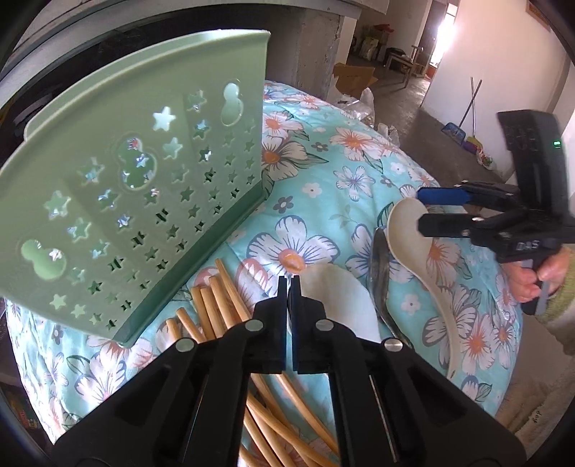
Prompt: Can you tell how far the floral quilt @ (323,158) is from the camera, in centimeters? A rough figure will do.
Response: Around 23 centimeters.

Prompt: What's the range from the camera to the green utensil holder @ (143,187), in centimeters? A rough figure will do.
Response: The green utensil holder @ (143,187) sits about 8 centimeters away.

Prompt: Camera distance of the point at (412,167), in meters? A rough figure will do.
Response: Its depth is about 0.24 meters.

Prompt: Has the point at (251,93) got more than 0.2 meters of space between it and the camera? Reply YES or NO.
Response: NO

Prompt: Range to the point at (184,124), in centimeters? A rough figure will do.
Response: That's 9 centimeters.

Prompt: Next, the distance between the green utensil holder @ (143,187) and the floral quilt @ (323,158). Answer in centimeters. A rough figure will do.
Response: ~18 centimeters

